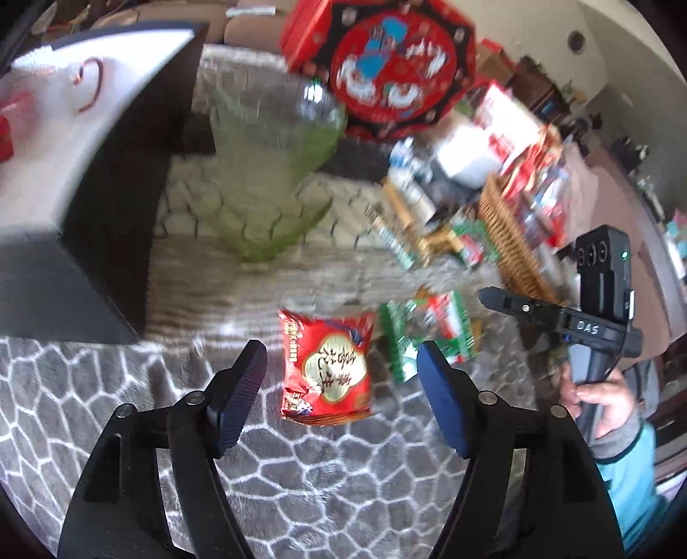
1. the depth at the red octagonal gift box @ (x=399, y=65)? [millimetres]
About 244 millimetres
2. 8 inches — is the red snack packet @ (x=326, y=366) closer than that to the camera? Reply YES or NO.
YES
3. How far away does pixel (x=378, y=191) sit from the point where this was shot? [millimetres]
About 319 millimetres
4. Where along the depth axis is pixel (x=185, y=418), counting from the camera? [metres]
About 0.060 metres
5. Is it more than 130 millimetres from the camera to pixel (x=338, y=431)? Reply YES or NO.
YES
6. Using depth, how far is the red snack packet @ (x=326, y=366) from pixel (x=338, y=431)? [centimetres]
About 5.9 centimetres
